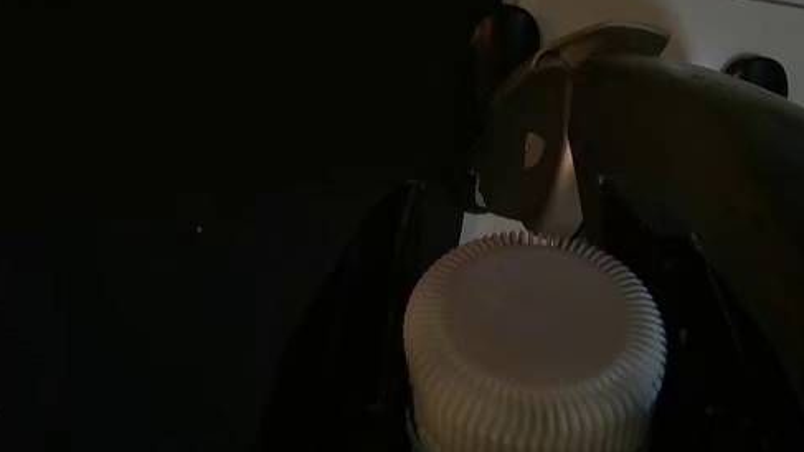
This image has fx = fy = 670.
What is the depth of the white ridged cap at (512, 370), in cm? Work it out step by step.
Actual span ≈ 2.7 cm
Endpoints: (410, 370), (662, 370)
Apparent span = 662 - 410 = 252 px
Distance from the camera = focal length · actual span / apparent span = 670 · 2.7 / 252 = 7.2 cm
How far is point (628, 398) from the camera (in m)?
0.07
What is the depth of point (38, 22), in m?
0.58
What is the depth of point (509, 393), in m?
0.07
